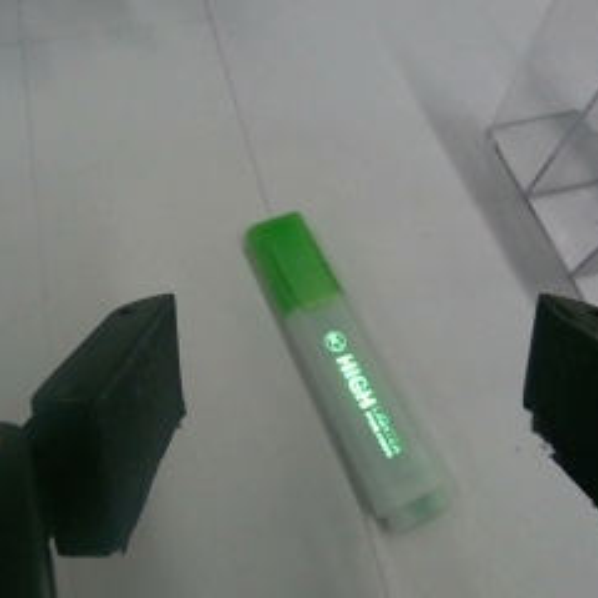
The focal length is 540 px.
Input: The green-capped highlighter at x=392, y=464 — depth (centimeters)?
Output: 17.0 centimeters.
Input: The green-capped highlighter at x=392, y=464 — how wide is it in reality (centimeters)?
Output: 2.3 centimeters.
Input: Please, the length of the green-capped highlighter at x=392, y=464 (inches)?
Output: 4.6 inches.
